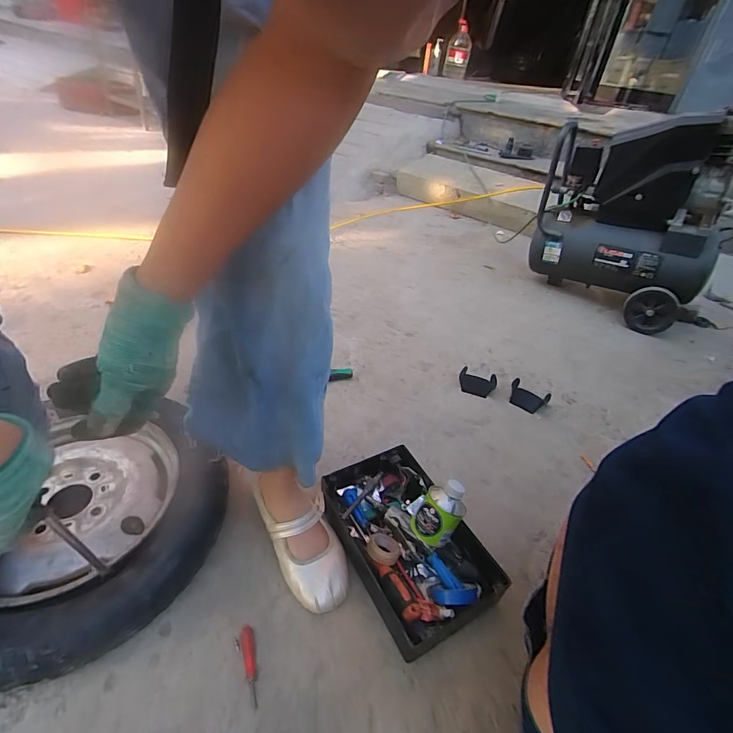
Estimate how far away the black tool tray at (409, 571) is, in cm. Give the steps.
Opposite edges: (366, 458), (461, 629)
True size parallel to the image plane ≈ 31.7 cm
Size in the image = √((461 - 366)² + (629 - 458)²) = 196 px
Focal length ≈ 420 px
Distance = focal length × true size / size in the image = 420 × 31.7 / 196 = 67.9 cm
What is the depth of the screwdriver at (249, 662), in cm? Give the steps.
Opposite edges: (244, 625), (255, 709)
True size parallel to the image plane ≈ 10.9 cm
Size in the image = √((255 - 244)² + (709 - 625)²) = 85 px
Distance = focal length × true size / size in the image = 420 × 10.9 / 85 = 53.9 cm
